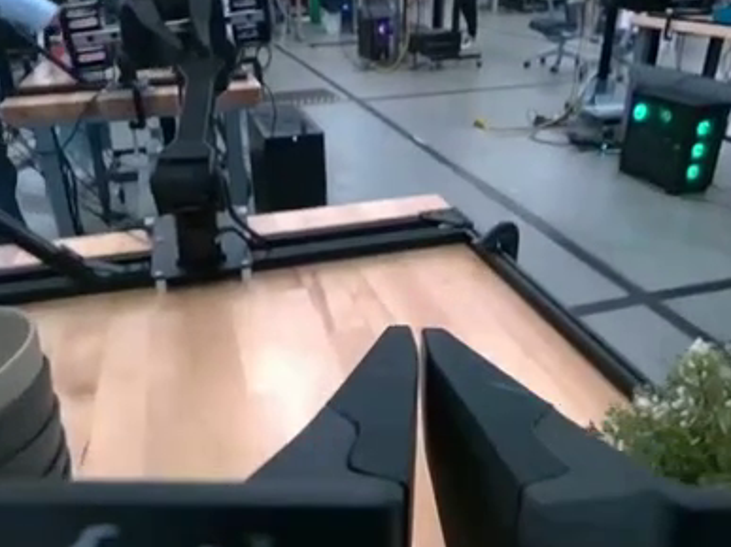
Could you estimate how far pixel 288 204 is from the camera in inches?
101.21

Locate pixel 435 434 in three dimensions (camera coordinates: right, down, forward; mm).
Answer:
(9, 20, 76)

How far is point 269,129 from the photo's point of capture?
2.554 m

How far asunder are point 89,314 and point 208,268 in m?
0.150

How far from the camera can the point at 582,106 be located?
4374 mm

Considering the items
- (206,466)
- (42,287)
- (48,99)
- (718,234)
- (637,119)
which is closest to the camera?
(206,466)

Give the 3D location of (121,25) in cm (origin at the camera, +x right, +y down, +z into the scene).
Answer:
(-21.3, -21.7, 52.0)

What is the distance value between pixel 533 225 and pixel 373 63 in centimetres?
362.9

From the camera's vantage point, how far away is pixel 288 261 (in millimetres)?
813

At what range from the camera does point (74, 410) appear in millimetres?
561

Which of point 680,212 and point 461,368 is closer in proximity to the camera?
point 461,368

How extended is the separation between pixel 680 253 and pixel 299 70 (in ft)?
13.341

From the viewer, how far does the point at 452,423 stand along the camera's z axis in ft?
0.240

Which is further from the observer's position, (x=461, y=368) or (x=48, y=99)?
(x=48, y=99)

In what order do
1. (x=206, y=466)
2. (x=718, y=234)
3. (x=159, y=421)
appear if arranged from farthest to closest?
(x=718, y=234)
(x=159, y=421)
(x=206, y=466)

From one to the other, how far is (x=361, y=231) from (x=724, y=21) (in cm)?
307.3

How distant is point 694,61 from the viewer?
3771 millimetres

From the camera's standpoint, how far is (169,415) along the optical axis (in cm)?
55.6

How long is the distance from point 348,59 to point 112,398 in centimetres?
608.7

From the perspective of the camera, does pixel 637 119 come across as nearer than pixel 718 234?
No

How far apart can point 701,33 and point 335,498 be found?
3.734 m

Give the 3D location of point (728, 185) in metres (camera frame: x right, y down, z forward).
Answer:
(2.109, -0.513, 3.600)

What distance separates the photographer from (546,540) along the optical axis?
0.155ft
